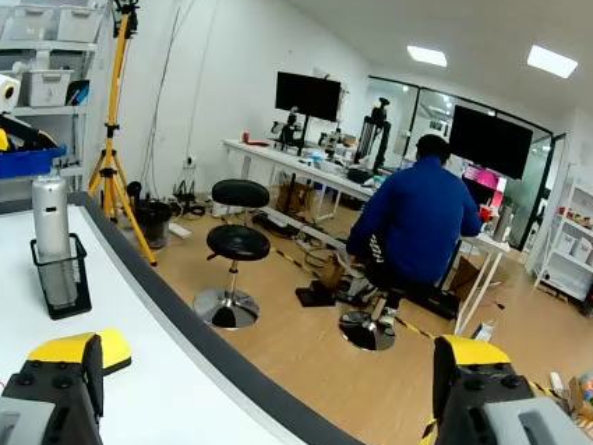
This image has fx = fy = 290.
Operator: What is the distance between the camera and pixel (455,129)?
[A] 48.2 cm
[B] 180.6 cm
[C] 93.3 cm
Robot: [B]
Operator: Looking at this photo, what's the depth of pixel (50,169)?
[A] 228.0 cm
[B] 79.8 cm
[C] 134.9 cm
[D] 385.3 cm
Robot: [C]
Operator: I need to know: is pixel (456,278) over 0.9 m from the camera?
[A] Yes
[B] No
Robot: [A]
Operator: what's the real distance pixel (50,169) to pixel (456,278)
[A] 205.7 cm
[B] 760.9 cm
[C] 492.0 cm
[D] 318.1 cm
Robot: [D]
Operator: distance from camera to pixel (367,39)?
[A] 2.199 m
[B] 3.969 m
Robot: [B]
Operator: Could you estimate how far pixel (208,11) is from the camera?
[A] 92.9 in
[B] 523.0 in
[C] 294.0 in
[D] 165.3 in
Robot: [A]
